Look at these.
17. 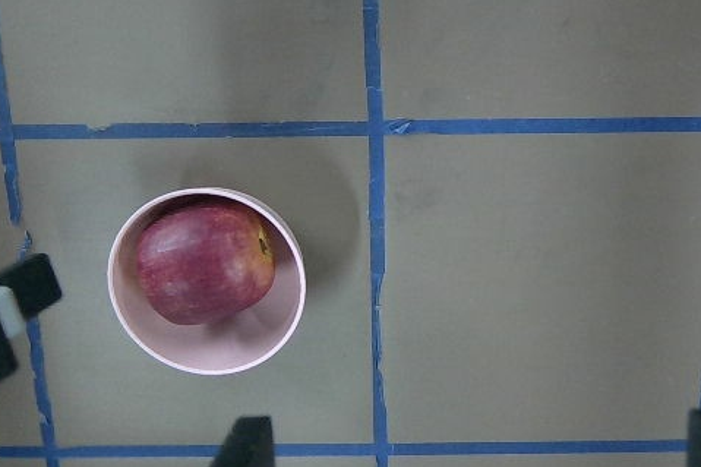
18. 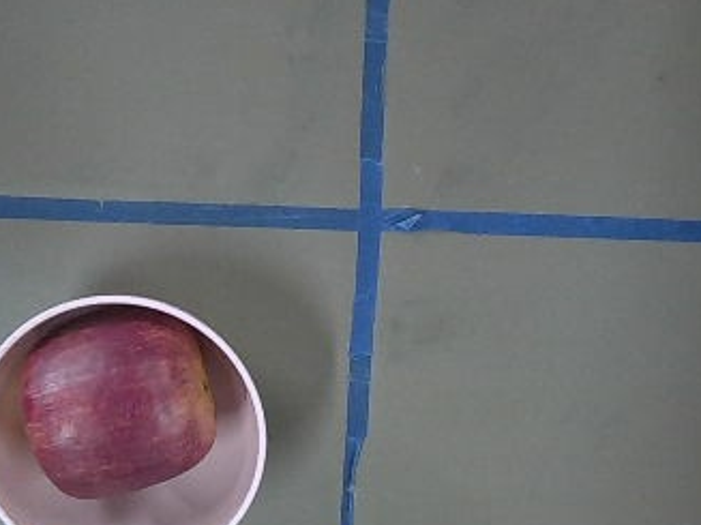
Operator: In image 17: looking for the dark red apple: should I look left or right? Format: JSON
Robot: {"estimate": "left"}
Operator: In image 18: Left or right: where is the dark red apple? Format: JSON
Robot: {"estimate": "left"}
